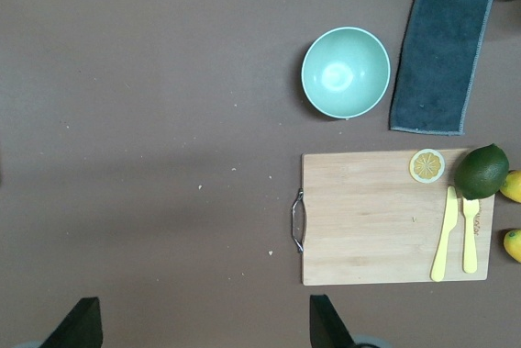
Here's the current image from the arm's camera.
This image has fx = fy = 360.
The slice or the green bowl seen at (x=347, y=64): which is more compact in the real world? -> the slice
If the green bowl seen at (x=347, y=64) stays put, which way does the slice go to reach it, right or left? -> left
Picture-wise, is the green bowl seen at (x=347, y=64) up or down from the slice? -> up
